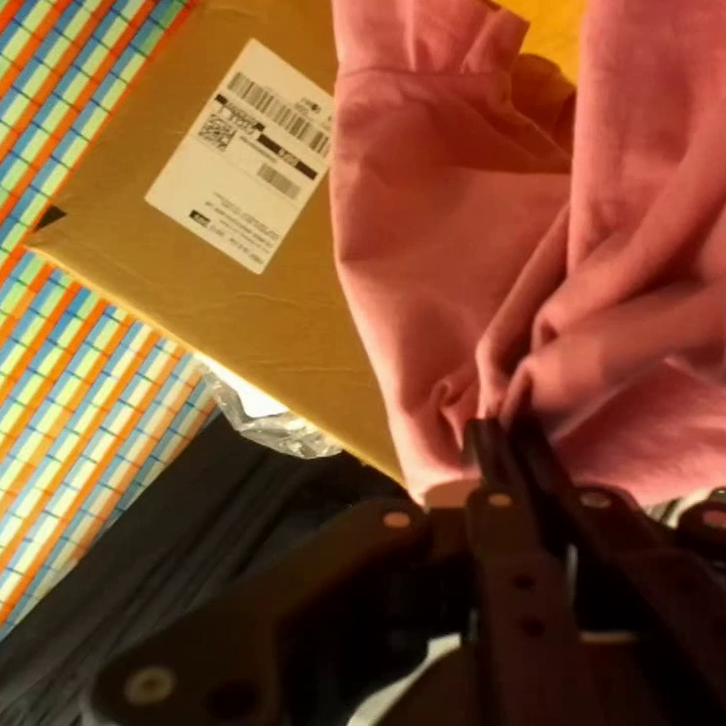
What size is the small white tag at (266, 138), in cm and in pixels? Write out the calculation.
True size ≈ 14.8 cm
Edges: (201, 237), (306, 79)
Apparent size = √((306 − 201)² + (237 − 79)²) = 190 px
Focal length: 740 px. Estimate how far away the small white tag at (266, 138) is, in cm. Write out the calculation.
Depth = focal length × true size / apparent size = 740 × 14.8 / 190 = 57.6 cm
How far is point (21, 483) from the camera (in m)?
0.99
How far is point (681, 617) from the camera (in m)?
0.09
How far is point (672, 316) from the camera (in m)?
0.15
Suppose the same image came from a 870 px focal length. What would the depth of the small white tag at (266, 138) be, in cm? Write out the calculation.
Depth = focal length × true size / apparent size = 870 × 14.8 / 190 = 67.8 cm
